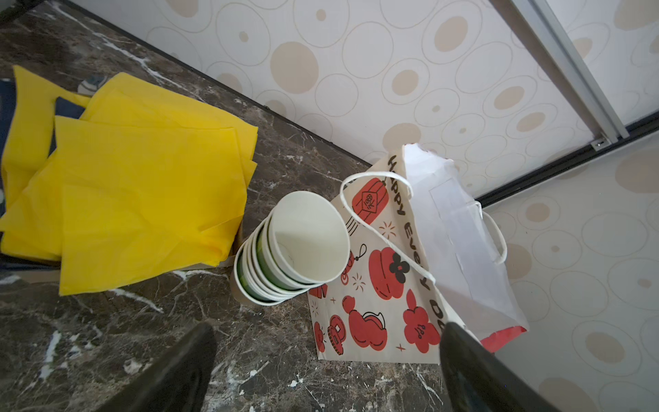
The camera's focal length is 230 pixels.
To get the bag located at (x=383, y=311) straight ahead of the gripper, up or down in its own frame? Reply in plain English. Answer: Move down.
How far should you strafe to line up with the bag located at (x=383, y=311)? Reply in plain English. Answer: About 6.7 centimetres right.
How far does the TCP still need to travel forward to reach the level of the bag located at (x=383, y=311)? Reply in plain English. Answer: 12.8 centimetres from the fingertips.
